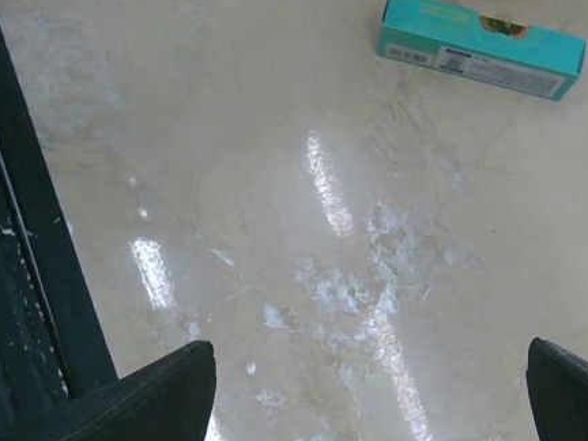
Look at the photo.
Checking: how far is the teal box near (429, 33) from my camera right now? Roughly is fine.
I'd say 48 cm.
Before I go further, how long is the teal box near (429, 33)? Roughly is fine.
About 19 cm, I think.
